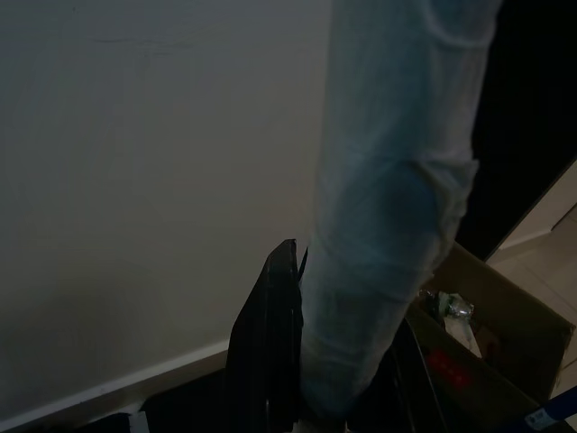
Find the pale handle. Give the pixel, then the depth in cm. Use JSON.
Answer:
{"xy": [389, 207], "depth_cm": 6.5}

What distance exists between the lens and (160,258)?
0.46 m

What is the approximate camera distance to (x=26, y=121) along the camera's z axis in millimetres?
287

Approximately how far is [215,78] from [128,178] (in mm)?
130

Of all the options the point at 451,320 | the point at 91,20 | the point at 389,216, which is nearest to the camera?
the point at 389,216

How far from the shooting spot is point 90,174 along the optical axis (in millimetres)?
344

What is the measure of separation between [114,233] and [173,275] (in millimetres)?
113

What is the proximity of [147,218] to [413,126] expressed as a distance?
1.289 ft

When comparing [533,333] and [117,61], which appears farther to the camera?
[533,333]

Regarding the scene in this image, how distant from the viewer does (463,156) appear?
0.06 meters

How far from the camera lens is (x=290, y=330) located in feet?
0.22

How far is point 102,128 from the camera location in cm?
31.9

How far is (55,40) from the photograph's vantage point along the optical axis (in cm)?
26.1

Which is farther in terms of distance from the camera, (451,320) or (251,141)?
(451,320)

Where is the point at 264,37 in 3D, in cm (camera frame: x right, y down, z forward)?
(-2.1, -16.5, 33.1)

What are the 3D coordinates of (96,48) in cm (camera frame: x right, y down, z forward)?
(-14.4, -12.9, 27.6)

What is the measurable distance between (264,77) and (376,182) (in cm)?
32.4

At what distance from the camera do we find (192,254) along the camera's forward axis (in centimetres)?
48.3
